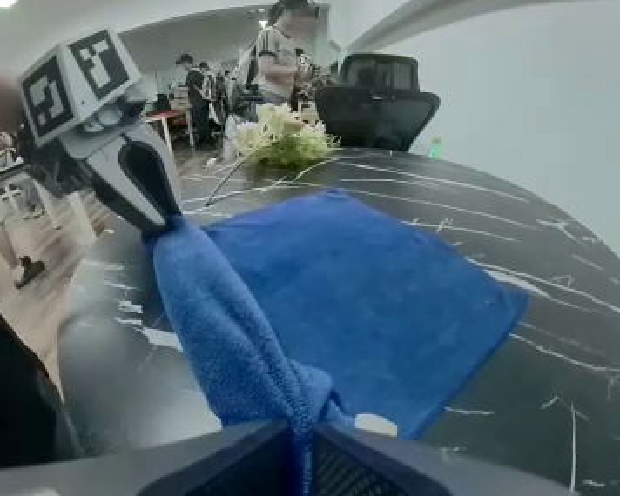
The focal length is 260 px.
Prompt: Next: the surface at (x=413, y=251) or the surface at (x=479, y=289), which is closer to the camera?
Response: surface at (x=479, y=289)

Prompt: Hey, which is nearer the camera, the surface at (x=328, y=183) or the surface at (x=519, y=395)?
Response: surface at (x=519, y=395)

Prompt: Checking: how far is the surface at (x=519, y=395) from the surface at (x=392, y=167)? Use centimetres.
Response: 49.3

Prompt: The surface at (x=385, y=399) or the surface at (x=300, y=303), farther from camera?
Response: surface at (x=300, y=303)

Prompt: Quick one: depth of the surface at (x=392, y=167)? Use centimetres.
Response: 54.0

